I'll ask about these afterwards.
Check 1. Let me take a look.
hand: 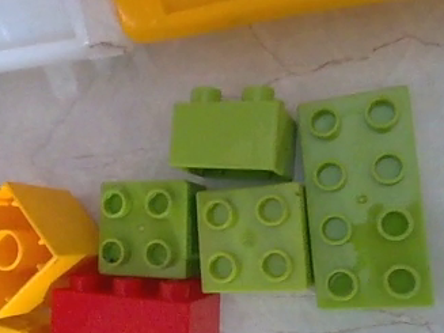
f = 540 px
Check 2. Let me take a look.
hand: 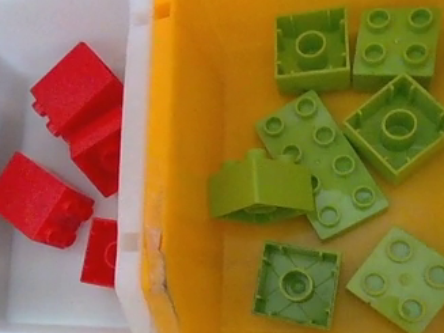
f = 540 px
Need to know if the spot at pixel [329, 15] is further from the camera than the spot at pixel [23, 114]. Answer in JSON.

{"estimate": false}

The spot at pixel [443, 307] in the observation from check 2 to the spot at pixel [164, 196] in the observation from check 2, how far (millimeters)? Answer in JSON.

{"estimate_mm": 123}

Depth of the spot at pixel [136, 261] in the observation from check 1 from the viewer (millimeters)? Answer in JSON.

{"estimate_mm": 169}

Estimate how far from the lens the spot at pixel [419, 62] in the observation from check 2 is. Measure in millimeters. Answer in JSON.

{"estimate_mm": 233}

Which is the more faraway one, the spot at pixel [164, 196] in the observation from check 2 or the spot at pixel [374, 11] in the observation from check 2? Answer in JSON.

{"estimate": "spot at pixel [374, 11] in the observation from check 2"}

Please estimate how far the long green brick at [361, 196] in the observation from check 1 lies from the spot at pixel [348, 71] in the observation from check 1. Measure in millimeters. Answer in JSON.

{"estimate_mm": 42}

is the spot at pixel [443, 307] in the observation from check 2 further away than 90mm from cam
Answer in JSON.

{"estimate": true}

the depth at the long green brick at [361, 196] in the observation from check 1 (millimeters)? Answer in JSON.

{"estimate_mm": 162}

